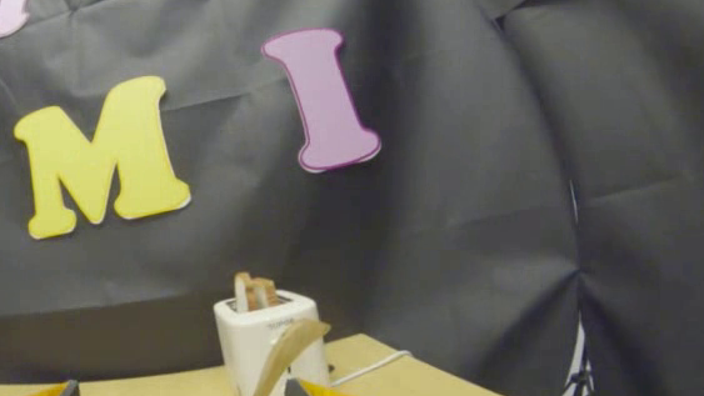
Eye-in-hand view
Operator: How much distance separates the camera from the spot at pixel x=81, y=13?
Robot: Estimated at 75.1 centimeters.
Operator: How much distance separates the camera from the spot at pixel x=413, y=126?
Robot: Estimated at 80.4 centimeters.
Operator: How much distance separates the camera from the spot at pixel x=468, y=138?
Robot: Estimated at 80.4 centimeters.
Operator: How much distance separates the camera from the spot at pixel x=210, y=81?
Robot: Estimated at 74.8 centimeters.
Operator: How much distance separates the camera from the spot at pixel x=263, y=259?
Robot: Estimated at 72.2 centimeters.
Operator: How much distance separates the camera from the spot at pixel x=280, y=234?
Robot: Estimated at 73.0 centimeters.
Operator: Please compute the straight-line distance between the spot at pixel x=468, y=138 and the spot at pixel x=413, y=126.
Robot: It's about 11.6 centimeters.
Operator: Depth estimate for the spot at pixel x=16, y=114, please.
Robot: That's 67.4 centimeters.
